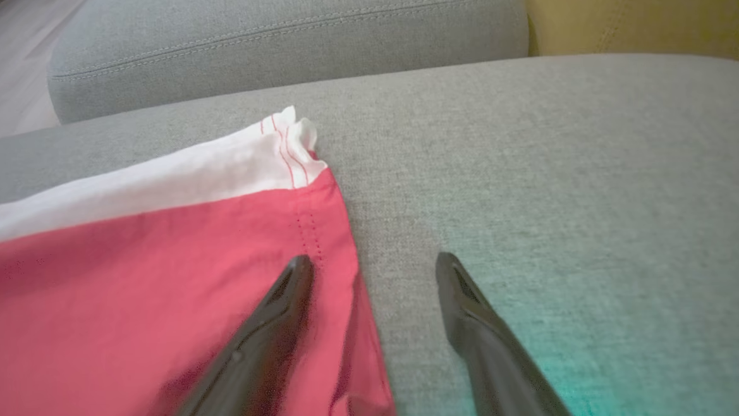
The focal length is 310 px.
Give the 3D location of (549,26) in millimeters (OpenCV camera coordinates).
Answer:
(193, -195, 348)

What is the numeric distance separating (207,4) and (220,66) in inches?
2.75

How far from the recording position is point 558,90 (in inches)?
6.08

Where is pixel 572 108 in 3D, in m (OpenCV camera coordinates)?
(0.091, -0.045, 0.143)

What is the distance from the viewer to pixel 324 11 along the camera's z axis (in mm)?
326

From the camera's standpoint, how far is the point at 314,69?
0.34 meters

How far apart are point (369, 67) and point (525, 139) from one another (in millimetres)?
252

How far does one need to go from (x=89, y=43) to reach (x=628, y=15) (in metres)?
0.54

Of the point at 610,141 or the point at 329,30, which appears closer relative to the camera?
the point at 610,141

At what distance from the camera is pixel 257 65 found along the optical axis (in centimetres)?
33.5

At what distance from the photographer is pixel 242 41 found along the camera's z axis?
0.33m

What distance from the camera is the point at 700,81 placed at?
16.1cm

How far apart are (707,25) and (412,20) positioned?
0.25m

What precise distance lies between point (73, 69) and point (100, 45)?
0.04m

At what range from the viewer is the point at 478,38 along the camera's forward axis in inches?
13.28

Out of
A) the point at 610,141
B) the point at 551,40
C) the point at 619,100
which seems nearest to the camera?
the point at 610,141

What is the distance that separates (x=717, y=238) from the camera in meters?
0.09

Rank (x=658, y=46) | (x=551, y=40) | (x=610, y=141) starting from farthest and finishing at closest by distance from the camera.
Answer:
(x=551, y=40)
(x=658, y=46)
(x=610, y=141)

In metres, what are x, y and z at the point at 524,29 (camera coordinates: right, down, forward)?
(0.166, -0.190, 0.347)

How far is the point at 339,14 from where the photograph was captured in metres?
0.32

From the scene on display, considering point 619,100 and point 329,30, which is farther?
point 329,30
